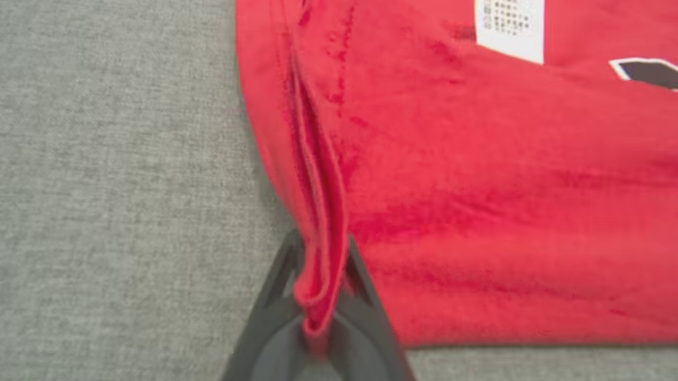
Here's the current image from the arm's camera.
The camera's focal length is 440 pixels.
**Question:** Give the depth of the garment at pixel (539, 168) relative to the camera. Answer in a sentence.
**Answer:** That's 5.1 in.

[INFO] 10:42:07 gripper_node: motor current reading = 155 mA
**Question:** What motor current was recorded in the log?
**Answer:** 155 mA

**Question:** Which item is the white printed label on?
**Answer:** The white printed label is on the red cloth.

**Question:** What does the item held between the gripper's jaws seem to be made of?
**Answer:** Soft woven or knit fabric

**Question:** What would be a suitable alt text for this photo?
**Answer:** A dark gripper pinches the edge of a red piece of clothing on a grey surface.

